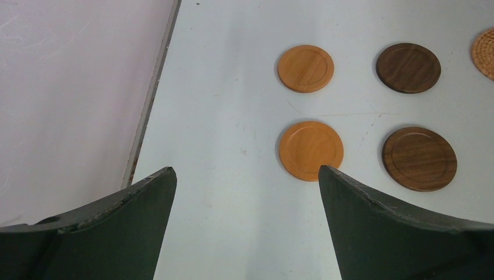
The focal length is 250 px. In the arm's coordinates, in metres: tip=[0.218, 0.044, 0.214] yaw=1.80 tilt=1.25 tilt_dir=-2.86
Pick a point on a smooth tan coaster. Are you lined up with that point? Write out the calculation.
Smooth tan coaster: pixel (311, 145)
Going straight down, the gripper lands at: (273, 209)
Gap right in the image ≈ 0.058 m
Gap up in the image ≈ 0.087 m
Image right, in the arm's axes = (cos(yaw), sin(yaw)) = (cos(1.80), sin(1.80)) = (-0.227, 0.974)
Image up, in the arm's axes = (-sin(yaw), cos(yaw)) = (-0.974, -0.227)
Move = gap right · image right + gap up · image up = 0.058 · (-0.227, 0.974) + 0.087 · (-0.974, -0.227) = (-0.098, 0.037) m
Goal = tip + move = (0.218, 0.044) + (-0.098, 0.037) = (0.120, 0.081) m
Distance to move = √((-0.098)² + 0.037²) = 0.105 m
Lined up (within 0.02 m)? 0.105 ≥ 0.02, so no
